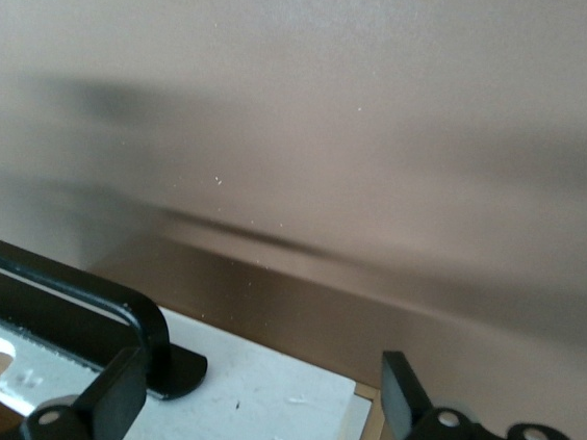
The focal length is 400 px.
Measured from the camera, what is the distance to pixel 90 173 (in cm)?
36.6

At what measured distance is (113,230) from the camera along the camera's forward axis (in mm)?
379

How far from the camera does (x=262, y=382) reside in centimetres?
18.2

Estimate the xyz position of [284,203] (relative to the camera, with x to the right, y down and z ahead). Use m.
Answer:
(-0.006, -0.012, 0.295)

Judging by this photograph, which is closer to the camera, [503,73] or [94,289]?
[94,289]

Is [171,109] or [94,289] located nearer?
[94,289]

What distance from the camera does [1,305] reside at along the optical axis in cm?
20.1

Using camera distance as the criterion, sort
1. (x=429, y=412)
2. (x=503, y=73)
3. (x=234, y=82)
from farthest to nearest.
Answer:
(x=234, y=82)
(x=503, y=73)
(x=429, y=412)

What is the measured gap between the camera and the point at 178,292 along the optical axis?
37.3 cm

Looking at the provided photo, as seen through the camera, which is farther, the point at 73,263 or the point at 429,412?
the point at 73,263

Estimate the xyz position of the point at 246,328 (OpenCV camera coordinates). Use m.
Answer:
(-0.041, 0.095, 0.354)

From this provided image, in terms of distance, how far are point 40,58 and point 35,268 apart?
0.246 m

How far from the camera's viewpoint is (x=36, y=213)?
42.0 centimetres

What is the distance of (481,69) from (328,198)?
0.397ft

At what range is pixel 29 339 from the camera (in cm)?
18.9

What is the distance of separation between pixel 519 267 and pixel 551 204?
0.043 meters

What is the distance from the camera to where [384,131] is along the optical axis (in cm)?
24.9

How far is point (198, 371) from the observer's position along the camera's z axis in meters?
0.178

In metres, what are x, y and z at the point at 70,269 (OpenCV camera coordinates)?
(-0.104, 0.023, 0.187)

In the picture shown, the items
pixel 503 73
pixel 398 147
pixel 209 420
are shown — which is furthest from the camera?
pixel 398 147

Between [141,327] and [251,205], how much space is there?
15.6cm

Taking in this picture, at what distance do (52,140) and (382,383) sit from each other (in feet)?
1.202

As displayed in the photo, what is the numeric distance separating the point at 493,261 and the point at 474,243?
0.053 ft
